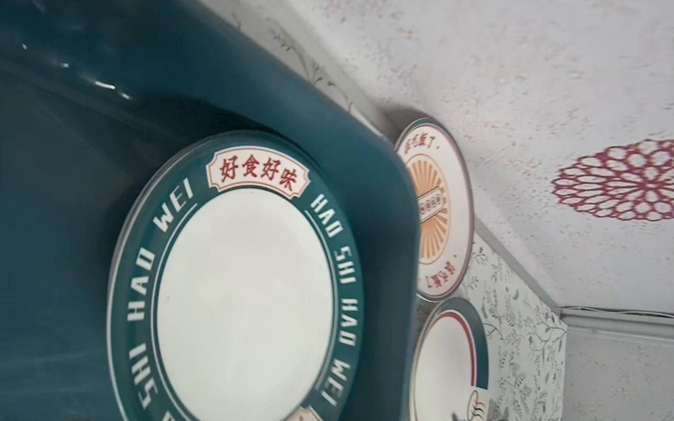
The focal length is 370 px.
1. From the camera, how far is the surface at (200, 84)?
Looks like 0.188 metres.
2. From the camera, how far is the surface at (136, 65)?
Looks like 0.172 metres.
3. From the camera, how far is the surface at (79, 237)?
Looks like 0.167 metres.
4. From the camera, how far is the surface at (301, 121)?
Looks like 0.219 metres.
5. From the camera, how far is the surface at (356, 77)?
Looks like 0.391 metres.
6. From the camera, how far is the surface at (88, 95)?
Looks like 0.173 metres.
7. In the actual world, the surface at (356, 77) is how far from the surface at (70, 333)?
About 0.328 metres.
